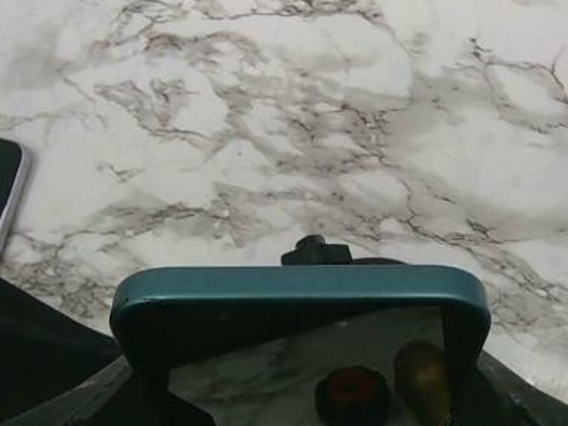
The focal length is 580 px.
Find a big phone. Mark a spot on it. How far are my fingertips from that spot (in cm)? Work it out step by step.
Where the fingertips would meet: at (311, 355), depth ≈ 14.9 cm
Big phone: at (309, 382), depth ≈ 12.5 cm
Forward = object depth - fingertip depth = 12.5 - 14.9 = -2.4 cm
Right of the fingertips ≈ 0.1 cm
Down from the fingertips ≈ 0.3 cm
Straight-line distance = √(forward² + right² + down²) = √((-2.4)² + 0.1² + 0.3²) = 2.4 cm
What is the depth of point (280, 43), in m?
0.390
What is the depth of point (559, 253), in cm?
34.5
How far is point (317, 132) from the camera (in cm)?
37.6
